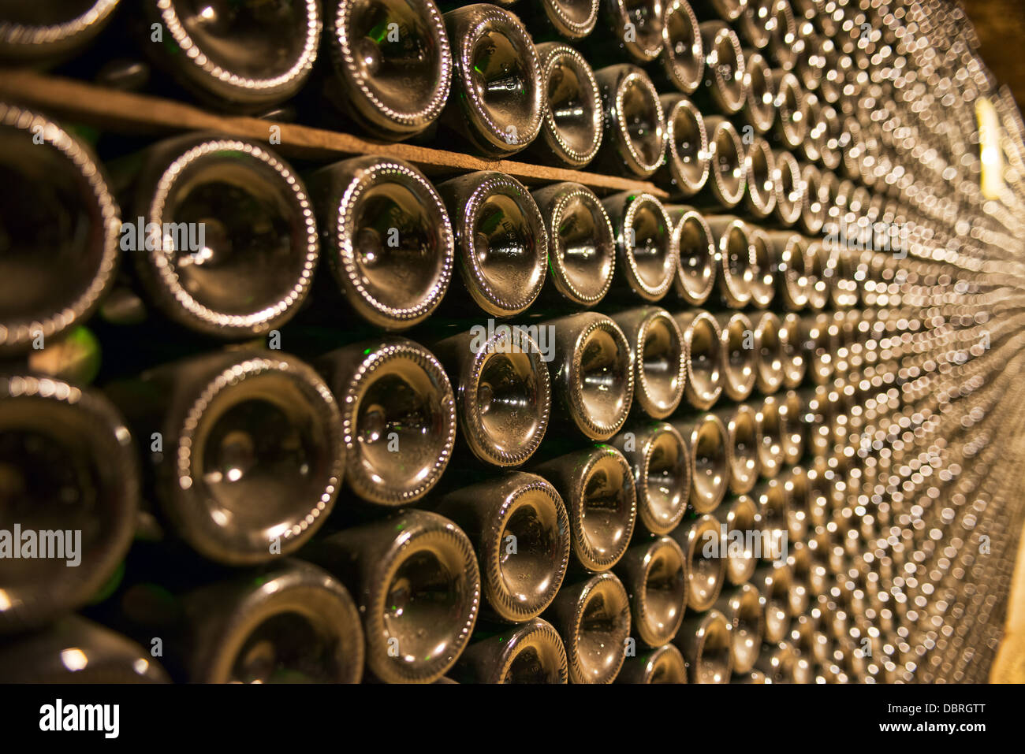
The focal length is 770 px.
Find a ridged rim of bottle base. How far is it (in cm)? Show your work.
Position in the image: (191, 443)
Edges: (214, 559), (291, 357)
Size in the image = √((291 - 214)² + (559 - 357)²) = 216 px
Physical size ≈ 8.9 cm
Distance from the camera = focal length × physical size / size in the image = 770 × 8.9 / 216 = 31.7 cm
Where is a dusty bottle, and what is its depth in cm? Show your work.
Position in the image: (252, 626)
Edges: (119, 618), (363, 634)
Size in the image = √((363 - 119)² + (634 - 618)²) = 245 px
Physical size ≈ 10.4 cm
Distance from the camera = focal length × physical size / size in the image = 770 × 10.4 / 245 = 32.7 cm
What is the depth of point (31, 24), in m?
0.274
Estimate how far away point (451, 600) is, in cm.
41.6
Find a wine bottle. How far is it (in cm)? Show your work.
Position in the image: (238, 451)
Edges: (158, 367), (316, 529)
Size in the image = √((316 - 158)² + (529 - 367)²) = 226 px
Physical size ≈ 9.5 cm
Distance from the camera = focal length × physical size / size in the image = 770 × 9.5 / 226 = 32.4 cm
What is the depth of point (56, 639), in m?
0.276
